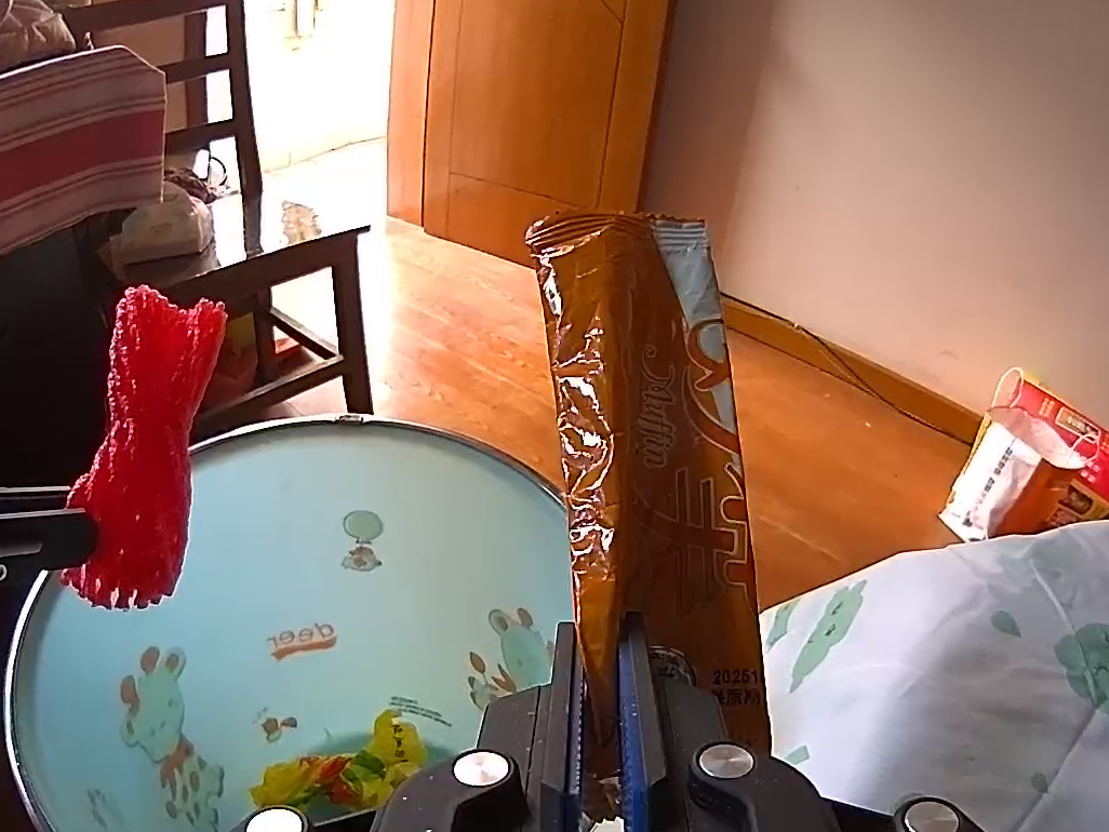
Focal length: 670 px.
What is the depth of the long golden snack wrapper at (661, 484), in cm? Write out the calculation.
Physical span ≈ 3.5 cm
Endpoints: (566, 496), (744, 474)
Span in pixels = sqrt((744 - 566)^2 + (496 - 474)^2) = 179 px
Depth = focal length * physical span / span in pixels = 670 * 3.5 / 179 = 13.1 cm
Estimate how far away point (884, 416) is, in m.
1.528
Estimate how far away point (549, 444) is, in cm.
129.4
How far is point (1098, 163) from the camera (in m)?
1.012
